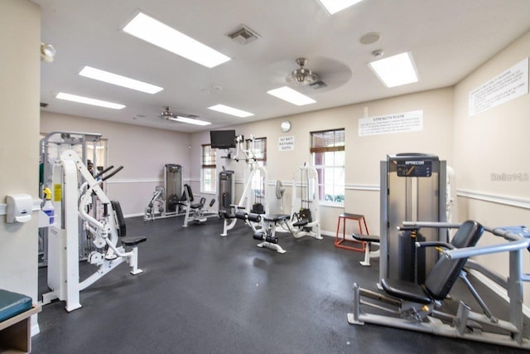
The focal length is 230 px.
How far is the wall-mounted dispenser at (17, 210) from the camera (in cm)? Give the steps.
Opposite edges: (19, 193), (19, 223)
Physical span ≈ 22.1 cm
Span in the image = 223 - 193 = 30 px
Distance from the camera = focal length · physical span / span in the image = 230 · 22.1 / 30 = 169.4 cm
